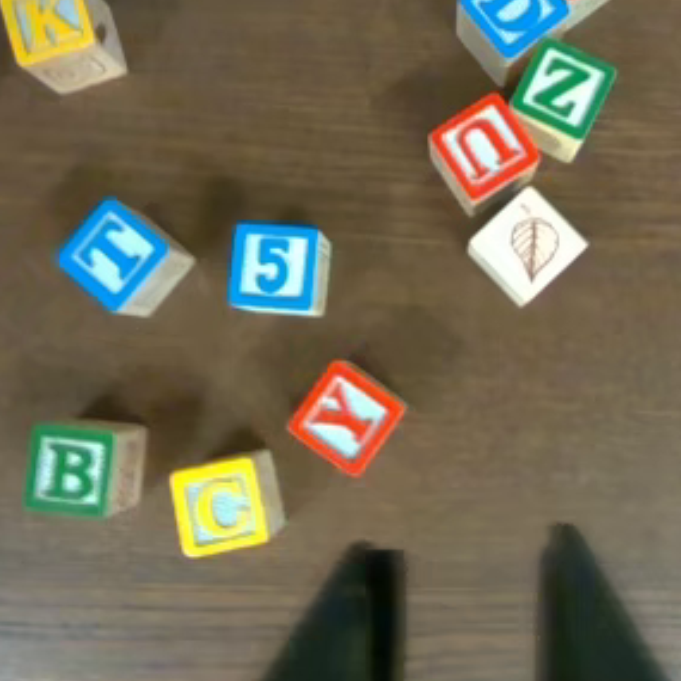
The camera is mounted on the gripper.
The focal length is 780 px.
Left or right: which way does the red-printed block at (350, 414) travel to reach the yellow cube at (228, 498) in this shot? Answer in JSON.
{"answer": "left"}
Is the blue-printed cube at (280, 266) too wide for gripper fingers that max out at 0.02 meters? Answer in JSON.
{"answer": true}
if the fingers only open to 0.07 meters, is the red-printed block at (350, 414) narrow enough for them? Answer in JSON.
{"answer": true}
which way does the red-printed block at (350, 414) move in the image to get to the blue-printed cube at (280, 266), up or down? Answer in JSON.
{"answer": "up"}
Does the yellow cube at (228, 498) measure over 0.02 meters across? Answer in JSON.
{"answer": true}
To land on the yellow cube at (228, 498), should the blue-printed cube at (280, 266) move up or down on screen? Answer in JSON.
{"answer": "down"}
